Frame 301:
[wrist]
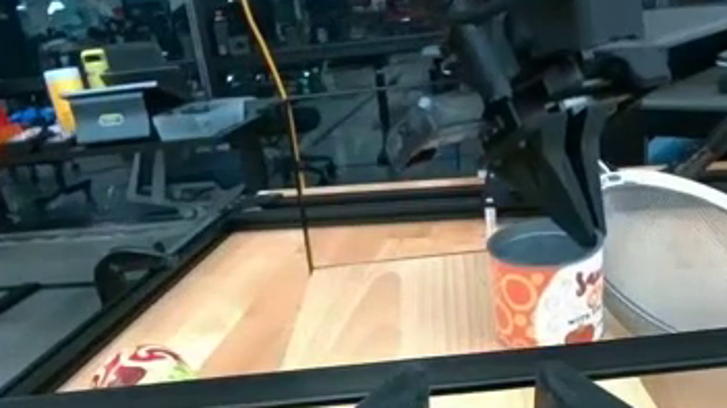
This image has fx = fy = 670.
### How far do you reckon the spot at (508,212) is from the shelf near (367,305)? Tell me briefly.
Straight line: 0.263 m.

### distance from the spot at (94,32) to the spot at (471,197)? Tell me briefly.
Roughly 3.250 m in a straight line.

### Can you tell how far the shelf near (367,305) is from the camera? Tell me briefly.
About 0.533 m.

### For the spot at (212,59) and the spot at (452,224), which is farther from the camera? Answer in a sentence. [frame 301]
I think the spot at (212,59).

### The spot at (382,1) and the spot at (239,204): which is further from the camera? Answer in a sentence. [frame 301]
My answer is the spot at (382,1).

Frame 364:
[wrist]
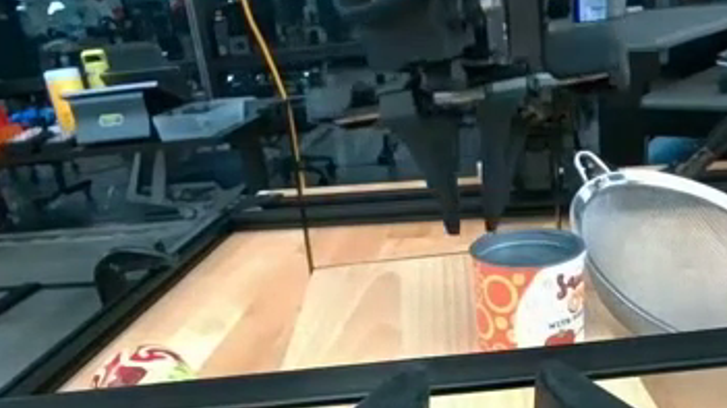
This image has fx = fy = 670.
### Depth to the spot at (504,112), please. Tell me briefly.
Somewhere near 0.376 m.

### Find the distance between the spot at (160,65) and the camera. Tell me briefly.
Depth: 2.687 m.

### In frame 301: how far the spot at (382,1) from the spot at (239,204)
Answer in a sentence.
I get 2.733 m.

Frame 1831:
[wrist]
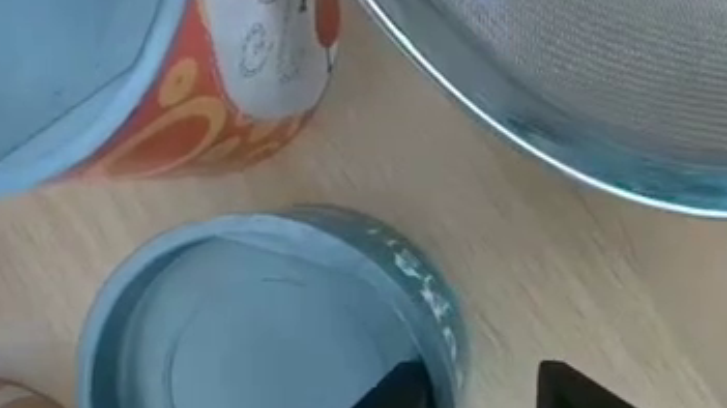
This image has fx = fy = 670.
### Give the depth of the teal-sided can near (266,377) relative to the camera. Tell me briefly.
0.117 m or so.

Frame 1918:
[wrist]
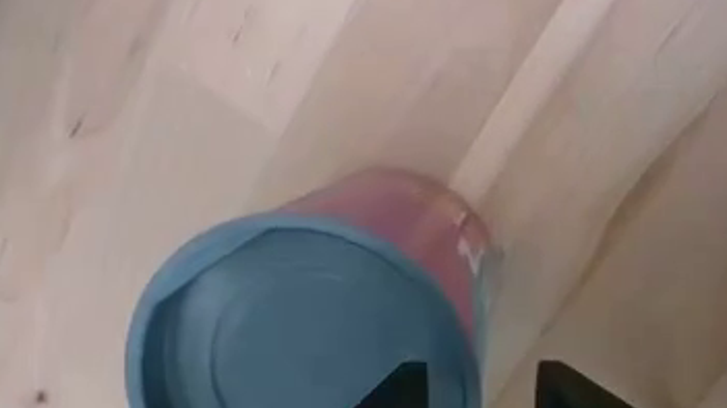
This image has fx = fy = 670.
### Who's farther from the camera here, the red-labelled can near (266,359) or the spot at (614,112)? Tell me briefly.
The spot at (614,112), I'd say.

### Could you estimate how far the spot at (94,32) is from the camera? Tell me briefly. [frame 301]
Roughly 3.552 m.

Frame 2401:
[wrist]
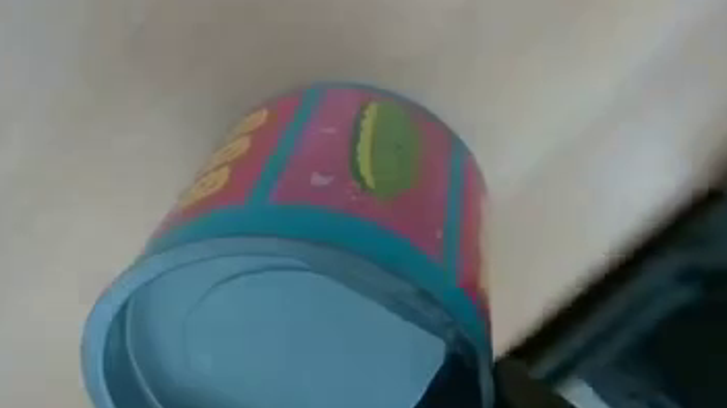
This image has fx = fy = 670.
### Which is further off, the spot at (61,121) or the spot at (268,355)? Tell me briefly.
Probably the spot at (61,121).

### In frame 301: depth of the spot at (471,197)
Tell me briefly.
Around 0.773 m.

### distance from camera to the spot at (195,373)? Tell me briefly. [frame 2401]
Looks like 0.116 m.

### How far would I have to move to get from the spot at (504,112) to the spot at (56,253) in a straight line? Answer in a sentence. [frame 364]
It's about 3.414 m.

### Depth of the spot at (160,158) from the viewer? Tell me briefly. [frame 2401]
0.164 m, roughly.

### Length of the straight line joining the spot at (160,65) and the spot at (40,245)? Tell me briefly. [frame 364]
About 1.462 m, straight-line.

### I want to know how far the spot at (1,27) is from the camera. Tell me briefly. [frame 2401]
0.145 m, roughly.

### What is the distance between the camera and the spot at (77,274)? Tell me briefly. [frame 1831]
0.157 m from the camera.

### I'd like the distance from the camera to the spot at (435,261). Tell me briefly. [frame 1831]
0.130 m from the camera.

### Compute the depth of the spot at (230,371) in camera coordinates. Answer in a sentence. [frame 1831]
It's 0.118 m away.

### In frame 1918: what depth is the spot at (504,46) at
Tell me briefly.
Approximately 0.176 m.

